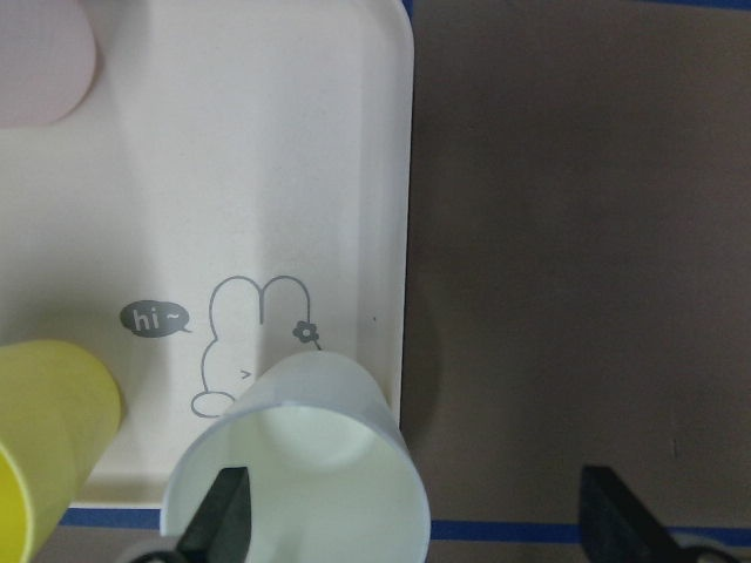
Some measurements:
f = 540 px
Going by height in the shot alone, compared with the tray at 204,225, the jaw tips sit lower.
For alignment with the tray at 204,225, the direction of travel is left.
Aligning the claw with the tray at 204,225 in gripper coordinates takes 8.0 centimeters left and 7.4 centimeters up.
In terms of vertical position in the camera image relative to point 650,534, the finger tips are further up.
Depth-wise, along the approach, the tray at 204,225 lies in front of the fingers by 5.8 centimeters.
